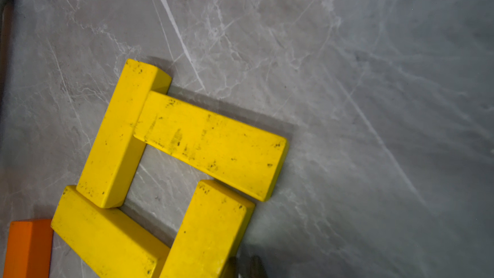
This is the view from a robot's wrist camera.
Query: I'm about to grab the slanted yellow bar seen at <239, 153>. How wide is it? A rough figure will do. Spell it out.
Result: Twenty-nine millimetres
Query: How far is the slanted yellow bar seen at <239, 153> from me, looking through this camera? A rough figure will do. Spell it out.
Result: Ninety-four millimetres
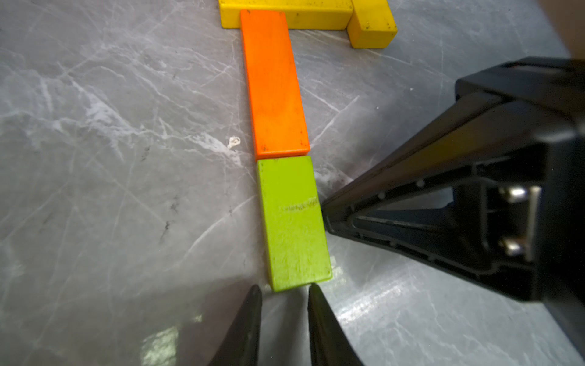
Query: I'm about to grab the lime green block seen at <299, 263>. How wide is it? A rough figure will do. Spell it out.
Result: Twenty-eight millimetres
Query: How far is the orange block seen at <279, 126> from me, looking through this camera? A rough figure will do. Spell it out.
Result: One hundred nine millimetres
